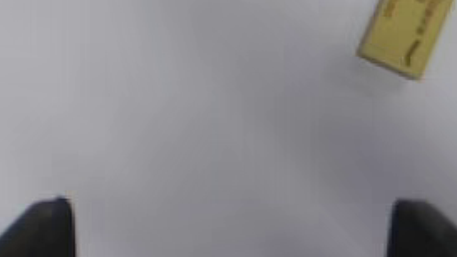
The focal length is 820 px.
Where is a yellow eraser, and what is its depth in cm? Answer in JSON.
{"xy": [414, 7], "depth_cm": 27.2}
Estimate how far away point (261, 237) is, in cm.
27.4
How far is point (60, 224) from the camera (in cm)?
10.8
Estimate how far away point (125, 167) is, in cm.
27.6
